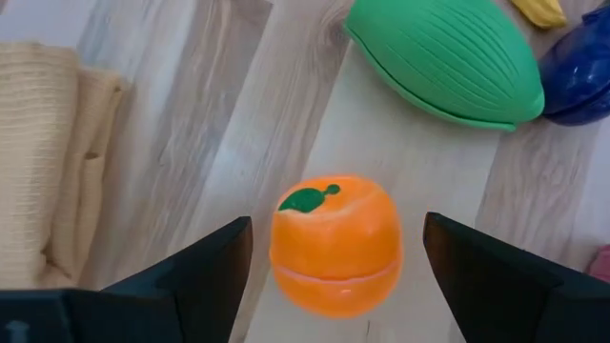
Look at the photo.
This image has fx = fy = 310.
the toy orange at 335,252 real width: 4.8 cm
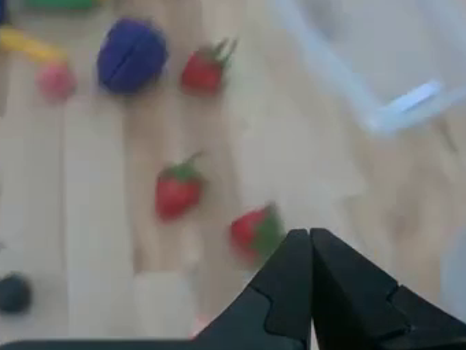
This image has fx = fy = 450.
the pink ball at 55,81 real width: 2.8 cm
